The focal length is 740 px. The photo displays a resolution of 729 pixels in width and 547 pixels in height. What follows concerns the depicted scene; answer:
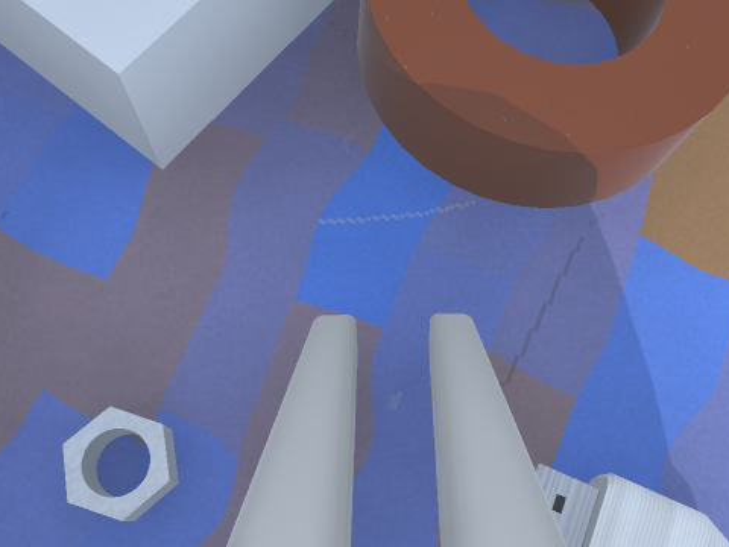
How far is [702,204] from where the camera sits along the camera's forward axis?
12.1 cm

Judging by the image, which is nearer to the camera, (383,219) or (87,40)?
(87,40)

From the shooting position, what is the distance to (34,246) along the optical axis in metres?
0.112

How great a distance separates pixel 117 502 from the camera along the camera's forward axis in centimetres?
9.5

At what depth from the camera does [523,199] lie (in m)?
0.117

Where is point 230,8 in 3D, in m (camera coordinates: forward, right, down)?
(0.104, -0.019, -0.037)

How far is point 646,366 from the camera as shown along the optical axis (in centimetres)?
11.2

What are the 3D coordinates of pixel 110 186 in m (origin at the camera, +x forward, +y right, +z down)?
(0.116, -0.040, -0.014)

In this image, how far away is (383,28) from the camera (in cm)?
10.6

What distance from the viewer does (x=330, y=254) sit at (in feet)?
0.376

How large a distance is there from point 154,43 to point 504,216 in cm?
5.8

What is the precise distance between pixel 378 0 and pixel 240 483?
7.2cm

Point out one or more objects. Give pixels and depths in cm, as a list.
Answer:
- nut (90, 452): 9.9 cm

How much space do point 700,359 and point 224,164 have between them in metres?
0.081

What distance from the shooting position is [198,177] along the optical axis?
117 mm
